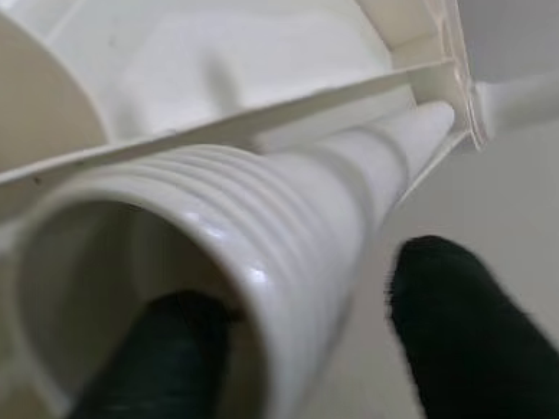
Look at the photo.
Query: Estimate depth: the point at x=166, y=210.
Result: 77 mm
Query: Estimate depth: the point at x=262, y=278.
Result: 77 mm
Query: Estimate depth: the point at x=471, y=336.
Result: 71 mm
Query: Estimate depth: the point at x=515, y=311.
Result: 75 mm
Query: Estimate depth: the point at x=209, y=403.
Result: 74 mm
Query: Estimate depth: the point at x=477, y=308.
Result: 75 mm
